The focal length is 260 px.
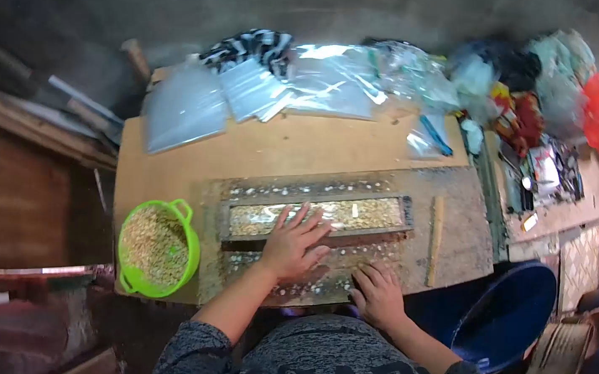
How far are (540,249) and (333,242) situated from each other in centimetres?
73.6

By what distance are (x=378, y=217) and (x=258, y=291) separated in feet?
0.954

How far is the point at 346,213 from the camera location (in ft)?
1.764

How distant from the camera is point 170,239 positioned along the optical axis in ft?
1.847

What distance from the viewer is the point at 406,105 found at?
0.651 m

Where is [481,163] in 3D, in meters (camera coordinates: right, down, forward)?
(0.556, -0.073, 0.649)

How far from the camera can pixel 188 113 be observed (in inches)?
25.69

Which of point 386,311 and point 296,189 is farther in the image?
point 296,189

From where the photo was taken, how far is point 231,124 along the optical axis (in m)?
0.653

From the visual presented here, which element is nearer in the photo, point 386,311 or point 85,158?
point 386,311

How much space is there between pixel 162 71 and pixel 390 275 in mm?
877

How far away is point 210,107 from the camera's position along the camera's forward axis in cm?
66.0

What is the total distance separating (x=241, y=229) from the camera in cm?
53.5

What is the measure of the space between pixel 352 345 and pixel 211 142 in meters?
0.565

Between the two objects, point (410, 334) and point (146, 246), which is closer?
point (410, 334)

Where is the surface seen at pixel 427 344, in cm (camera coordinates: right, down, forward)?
(23.6, 29.6, 37.3)

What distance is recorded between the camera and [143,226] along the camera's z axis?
20.84 inches

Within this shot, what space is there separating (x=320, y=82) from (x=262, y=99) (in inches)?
6.53

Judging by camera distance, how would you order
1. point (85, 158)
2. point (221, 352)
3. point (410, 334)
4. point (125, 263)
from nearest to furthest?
point (221, 352) → point (410, 334) → point (125, 263) → point (85, 158)

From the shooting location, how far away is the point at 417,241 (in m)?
0.555

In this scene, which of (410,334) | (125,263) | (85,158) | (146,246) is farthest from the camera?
(85,158)

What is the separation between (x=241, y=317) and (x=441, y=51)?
0.919 metres

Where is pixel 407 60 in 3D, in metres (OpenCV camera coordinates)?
(0.345, -0.406, 0.707)
